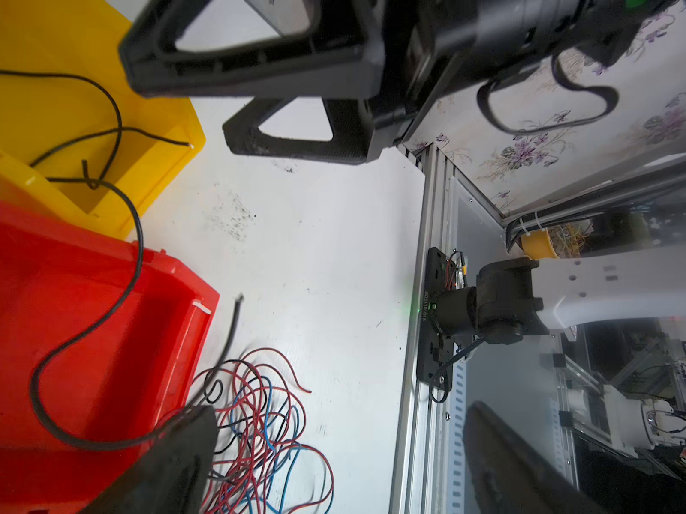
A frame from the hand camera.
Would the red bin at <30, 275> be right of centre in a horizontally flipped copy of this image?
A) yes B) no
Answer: A
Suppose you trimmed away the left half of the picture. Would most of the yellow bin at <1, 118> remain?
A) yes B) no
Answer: B
